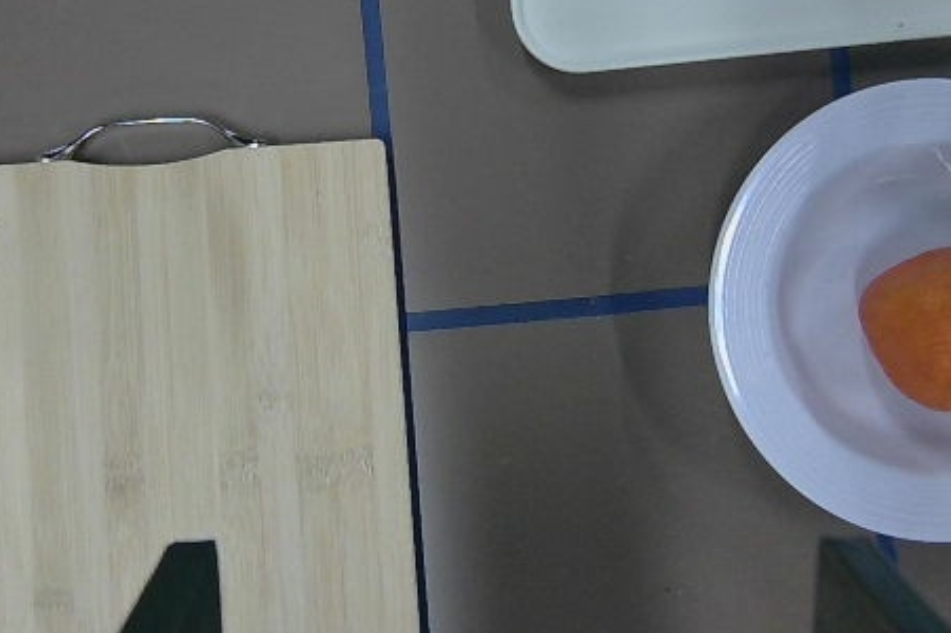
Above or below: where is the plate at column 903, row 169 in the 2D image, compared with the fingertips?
above
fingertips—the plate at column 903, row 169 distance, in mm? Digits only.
407
